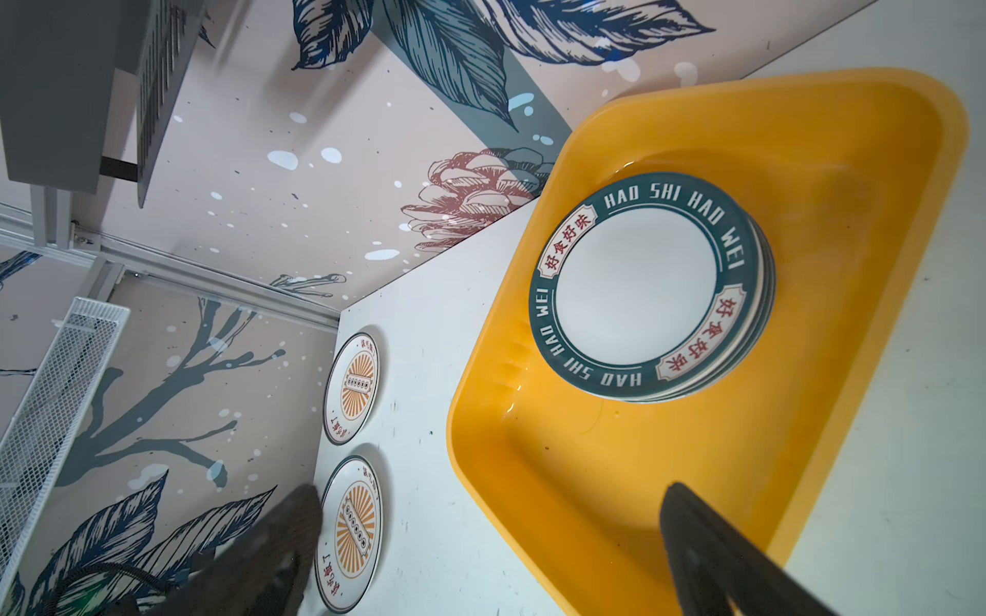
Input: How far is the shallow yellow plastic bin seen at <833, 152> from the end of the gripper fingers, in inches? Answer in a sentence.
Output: The distance separating the shallow yellow plastic bin seen at <833, 152> from the fingertips is 12.6 in.
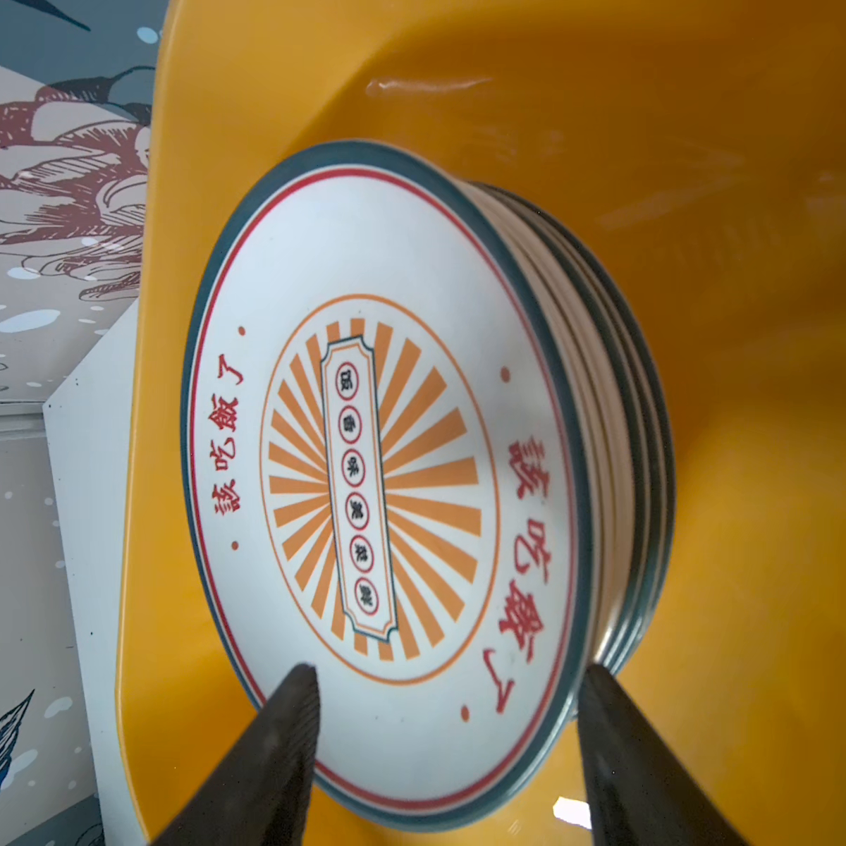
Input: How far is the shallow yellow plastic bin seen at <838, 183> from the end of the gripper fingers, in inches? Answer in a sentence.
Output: The distance separating the shallow yellow plastic bin seen at <838, 183> from the fingertips is 5.3 in.
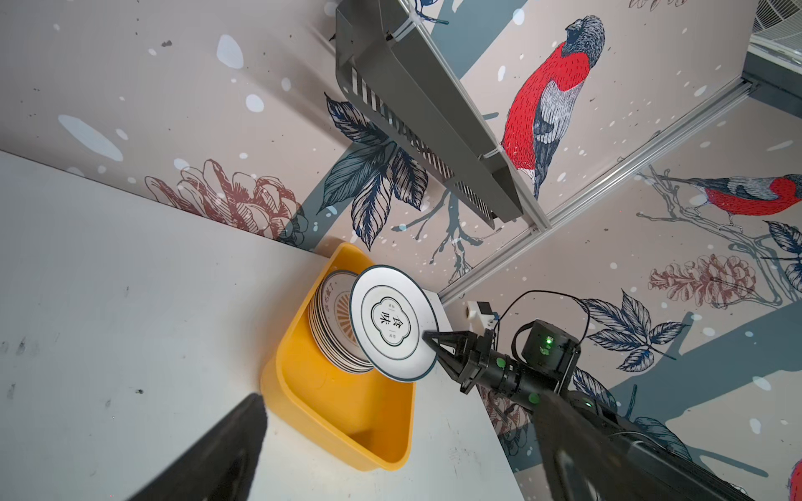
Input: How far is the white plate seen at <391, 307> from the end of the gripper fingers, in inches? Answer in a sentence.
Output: The distance separating the white plate seen at <391, 307> from the fingertips is 15.4 in.
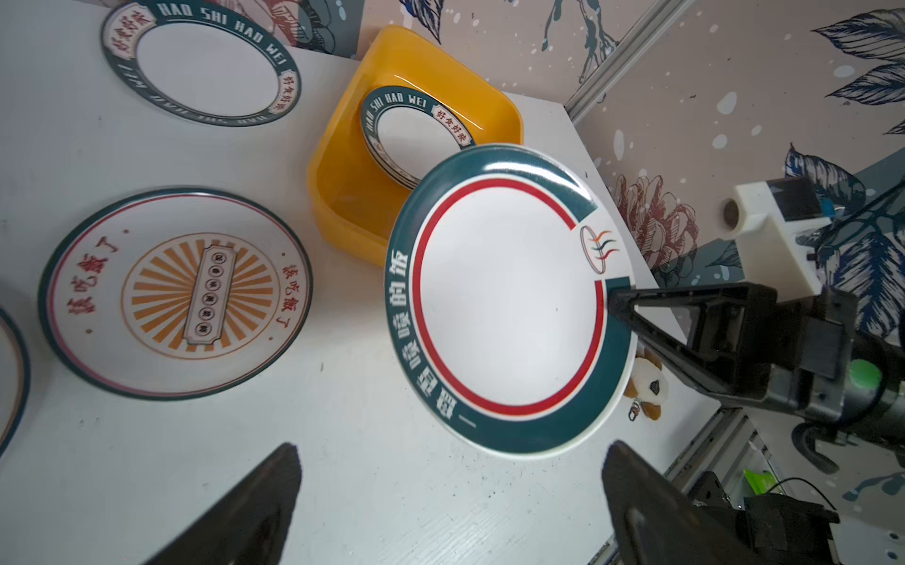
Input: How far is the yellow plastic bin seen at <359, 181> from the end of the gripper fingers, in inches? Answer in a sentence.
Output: The distance separating the yellow plastic bin seen at <359, 181> from the fingertips is 14.7 in.
